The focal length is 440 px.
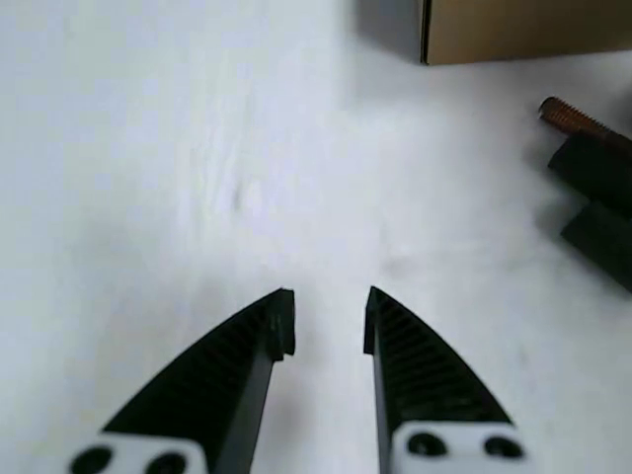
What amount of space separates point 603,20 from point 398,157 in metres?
0.096

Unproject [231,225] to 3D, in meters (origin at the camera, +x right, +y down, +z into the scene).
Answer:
(-0.037, -0.005, 0.193)

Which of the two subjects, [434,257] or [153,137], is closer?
[434,257]

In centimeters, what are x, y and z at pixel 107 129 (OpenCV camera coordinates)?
(-10.6, -5.5, 22.6)

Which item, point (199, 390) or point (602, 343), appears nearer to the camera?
point (199, 390)

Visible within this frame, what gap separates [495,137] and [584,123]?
0.033 metres

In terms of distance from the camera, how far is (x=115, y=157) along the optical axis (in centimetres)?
21.8

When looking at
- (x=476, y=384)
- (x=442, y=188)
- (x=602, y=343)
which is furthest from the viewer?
(x=442, y=188)

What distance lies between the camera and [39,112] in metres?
0.239

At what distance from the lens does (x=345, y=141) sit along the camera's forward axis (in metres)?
0.200

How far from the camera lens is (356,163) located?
0.640 feet

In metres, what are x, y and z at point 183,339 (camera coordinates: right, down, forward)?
(-0.053, 0.040, 0.177)

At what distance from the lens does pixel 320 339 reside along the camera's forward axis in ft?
0.552

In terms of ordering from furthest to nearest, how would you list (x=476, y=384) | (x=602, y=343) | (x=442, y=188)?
(x=442, y=188) > (x=602, y=343) > (x=476, y=384)

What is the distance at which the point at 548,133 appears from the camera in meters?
0.186

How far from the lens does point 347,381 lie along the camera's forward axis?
0.161 metres

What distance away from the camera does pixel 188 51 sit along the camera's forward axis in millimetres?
238

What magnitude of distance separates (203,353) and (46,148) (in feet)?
0.594

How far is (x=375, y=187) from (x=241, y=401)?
120mm

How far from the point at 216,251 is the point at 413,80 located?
0.119 metres

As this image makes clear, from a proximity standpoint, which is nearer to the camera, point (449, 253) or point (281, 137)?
point (449, 253)

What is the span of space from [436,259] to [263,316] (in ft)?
0.268

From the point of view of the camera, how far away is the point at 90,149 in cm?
22.3
